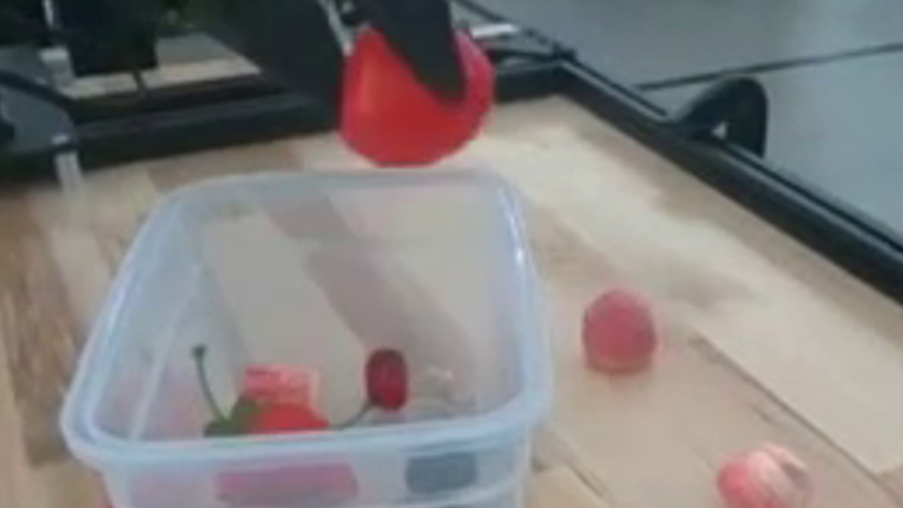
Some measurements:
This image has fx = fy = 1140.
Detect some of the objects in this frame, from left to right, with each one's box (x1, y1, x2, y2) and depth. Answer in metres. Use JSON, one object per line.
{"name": "red strawberry", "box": [217, 403, 360, 508], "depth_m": 0.280}
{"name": "red cherry", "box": [364, 350, 410, 413], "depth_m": 0.425}

